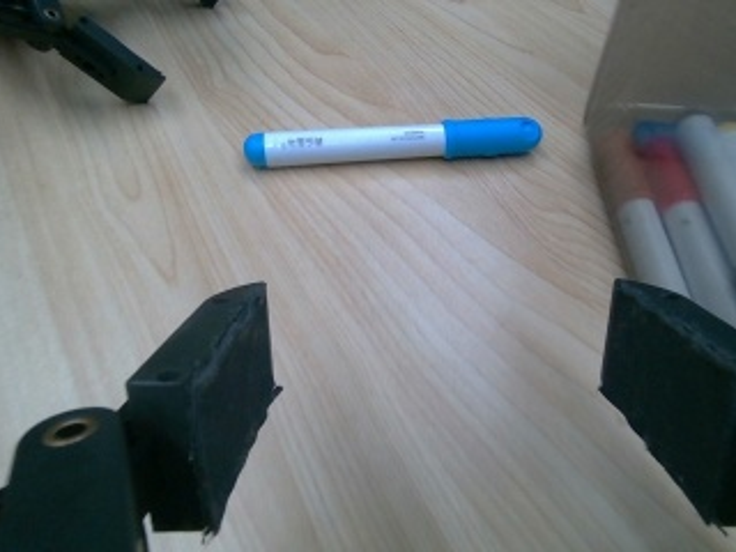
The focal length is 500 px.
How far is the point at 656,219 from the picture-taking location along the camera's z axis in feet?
0.631

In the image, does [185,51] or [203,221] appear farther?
[185,51]

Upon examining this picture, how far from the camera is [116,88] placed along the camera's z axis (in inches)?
9.51

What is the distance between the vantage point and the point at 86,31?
0.223 metres

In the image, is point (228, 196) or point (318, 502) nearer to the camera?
point (318, 502)

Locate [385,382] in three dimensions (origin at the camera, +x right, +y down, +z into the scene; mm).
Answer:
(6, 37, 174)

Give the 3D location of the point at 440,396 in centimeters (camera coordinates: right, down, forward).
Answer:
(2.5, 4.2, 17.1)

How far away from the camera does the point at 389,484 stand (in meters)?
0.155

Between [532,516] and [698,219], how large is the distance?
0.412 feet

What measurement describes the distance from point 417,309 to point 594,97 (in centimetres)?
14.0

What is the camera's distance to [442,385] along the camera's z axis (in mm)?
173

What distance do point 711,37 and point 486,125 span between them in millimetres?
121

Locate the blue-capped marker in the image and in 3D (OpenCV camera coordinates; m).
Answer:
(392, 143), at (0.011, -0.059, 0.221)

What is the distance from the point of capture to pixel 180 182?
0.739 feet

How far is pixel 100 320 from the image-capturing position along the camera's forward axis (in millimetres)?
187

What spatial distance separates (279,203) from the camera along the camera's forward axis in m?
0.219

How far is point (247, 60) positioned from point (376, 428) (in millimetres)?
213

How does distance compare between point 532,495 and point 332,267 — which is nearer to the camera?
point 532,495
